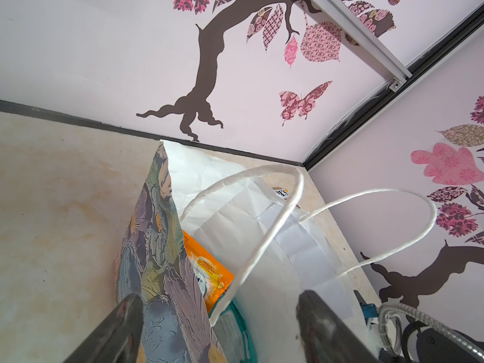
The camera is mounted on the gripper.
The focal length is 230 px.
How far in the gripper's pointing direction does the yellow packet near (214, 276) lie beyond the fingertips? 11.4 centimetres
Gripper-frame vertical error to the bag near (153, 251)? 4.5 centimetres down
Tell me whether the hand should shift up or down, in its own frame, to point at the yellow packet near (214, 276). down
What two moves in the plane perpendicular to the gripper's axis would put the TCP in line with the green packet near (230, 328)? 1.7 centimetres right, 21.9 centimetres down
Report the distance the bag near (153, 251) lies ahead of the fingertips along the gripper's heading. 8.0 centimetres
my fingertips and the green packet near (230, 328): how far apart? 25.4 centimetres
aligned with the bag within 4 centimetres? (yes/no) no
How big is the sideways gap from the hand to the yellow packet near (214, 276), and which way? 0.3 centimetres left
